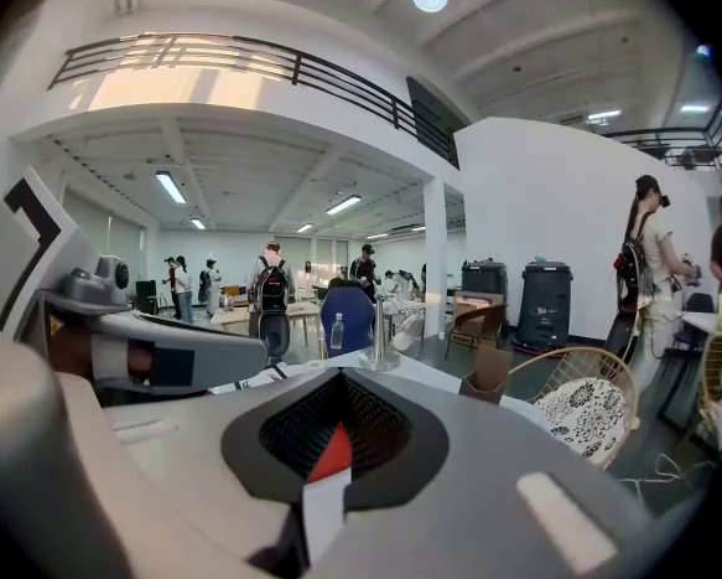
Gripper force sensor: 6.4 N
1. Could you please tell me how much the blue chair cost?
I'm afraid the photo can't show what the blue chair cost.
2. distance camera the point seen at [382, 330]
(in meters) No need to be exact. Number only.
0.6
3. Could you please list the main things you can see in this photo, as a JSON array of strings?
["people", "tables", "chairs", "clear bottle", "backpacks", "large black cases", "balcony railing", "ceiling lights", "white pillar", "gripper"]
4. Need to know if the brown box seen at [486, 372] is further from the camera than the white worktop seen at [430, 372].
no
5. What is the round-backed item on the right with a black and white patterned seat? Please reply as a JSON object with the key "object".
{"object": "chair"}
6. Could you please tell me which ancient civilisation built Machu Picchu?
The Inca
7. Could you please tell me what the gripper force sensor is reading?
6.4 N
